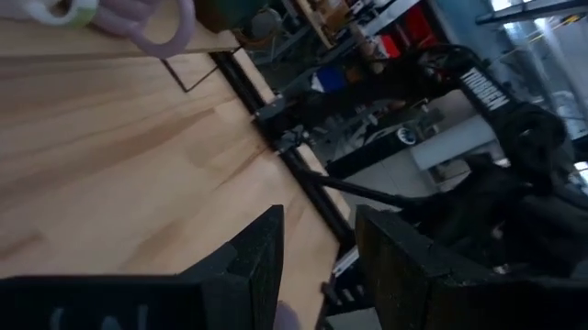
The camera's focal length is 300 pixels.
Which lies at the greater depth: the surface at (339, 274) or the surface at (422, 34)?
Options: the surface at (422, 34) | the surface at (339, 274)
the surface at (422, 34)
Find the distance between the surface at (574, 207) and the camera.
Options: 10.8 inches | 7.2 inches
10.8 inches
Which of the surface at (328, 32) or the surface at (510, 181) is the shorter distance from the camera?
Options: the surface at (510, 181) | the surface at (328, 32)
the surface at (510, 181)
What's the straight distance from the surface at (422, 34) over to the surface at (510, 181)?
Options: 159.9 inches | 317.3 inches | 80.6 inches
159.9 inches
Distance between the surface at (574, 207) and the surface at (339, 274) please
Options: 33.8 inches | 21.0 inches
21.0 inches
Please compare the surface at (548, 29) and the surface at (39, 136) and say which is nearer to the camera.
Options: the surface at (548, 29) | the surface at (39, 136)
the surface at (39, 136)
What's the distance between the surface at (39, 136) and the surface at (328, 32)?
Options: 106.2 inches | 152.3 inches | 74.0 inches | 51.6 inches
106.2 inches
